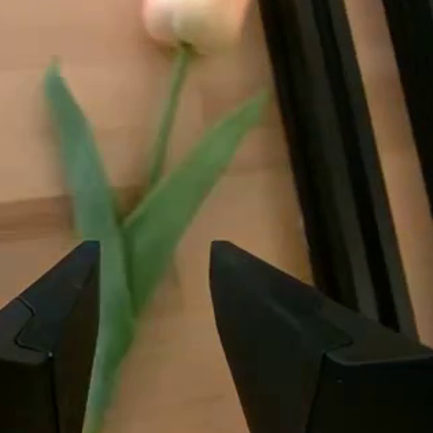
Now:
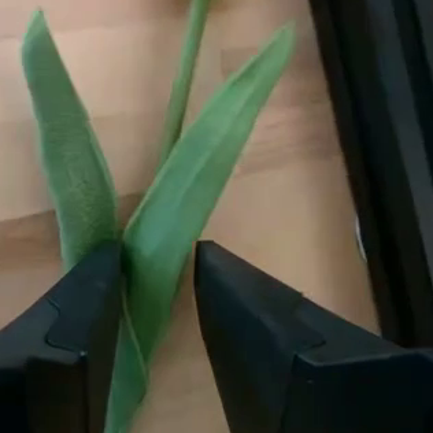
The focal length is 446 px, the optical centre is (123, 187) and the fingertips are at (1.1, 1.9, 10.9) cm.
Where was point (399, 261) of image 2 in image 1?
[331, 249]
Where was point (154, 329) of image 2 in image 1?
[145, 294]
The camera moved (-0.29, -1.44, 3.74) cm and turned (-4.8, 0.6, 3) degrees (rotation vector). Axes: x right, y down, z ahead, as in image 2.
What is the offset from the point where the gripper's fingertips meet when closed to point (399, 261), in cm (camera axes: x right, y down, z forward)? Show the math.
Same point in image 1: (331, 249)
Lens distortion: small
With the camera's turn undone = (331, 249) rotated by (4.8, -0.6, -3) degrees = (326, 200)
Shift in x = 326 − 399 = -73 px
Pixels from centre = 326 − 123 = 203 px
Depth = (focal length × move right − pixels from centre × move ahead) ÷ shift = (446 × (-0.29) − 203 × 3.74) ÷ (-73) = (-129.34 − 759.22) ÷ (-73) = -888.56 ÷ (-73) = 12.2 cm
Right of the camera = (x − centre x) × depth ÷ focal length = (399 − 123) × 12.2 ÷ 446 = 7.5 cm
Down from the camera = (y − centre y) × depth ÷ focal length = (261 − 187) × 12.2 ÷ 446 = 2.0 cm
From the fingertips = (right, down, depth) − fingertips = (7.5, 2.0, 12.2) − (1.1, 1.9, 10.9) = (6.4, 0.1, 1.3) cm
Would the fingertips close on that exact spot? no
